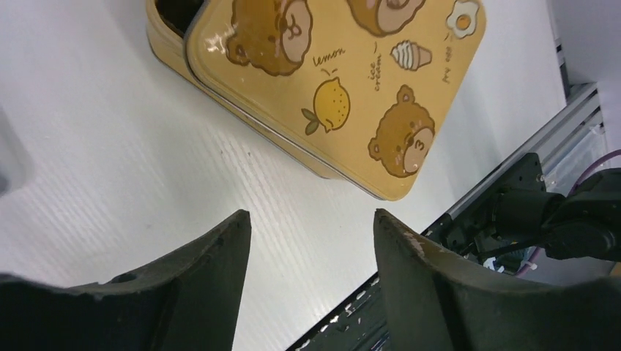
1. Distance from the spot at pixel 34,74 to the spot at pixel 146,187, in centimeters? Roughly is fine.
About 9 cm.
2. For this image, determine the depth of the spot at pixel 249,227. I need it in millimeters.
About 147 mm.
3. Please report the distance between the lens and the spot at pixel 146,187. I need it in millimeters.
About 210 mm.
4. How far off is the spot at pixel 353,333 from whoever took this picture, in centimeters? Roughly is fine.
About 30 cm.
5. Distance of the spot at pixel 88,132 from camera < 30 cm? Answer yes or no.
Yes.
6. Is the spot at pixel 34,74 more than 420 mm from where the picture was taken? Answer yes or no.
No.
